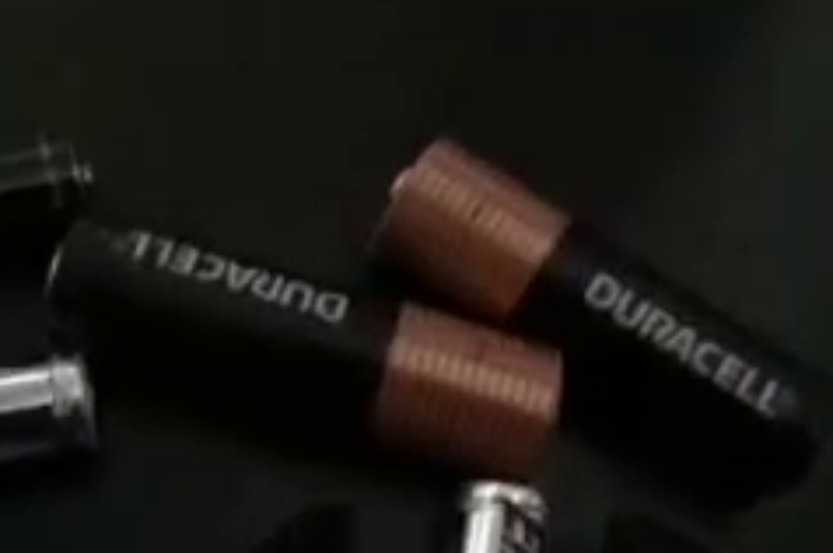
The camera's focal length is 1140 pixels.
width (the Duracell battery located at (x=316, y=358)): 1.3 centimetres
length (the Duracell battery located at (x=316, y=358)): 4.5 centimetres
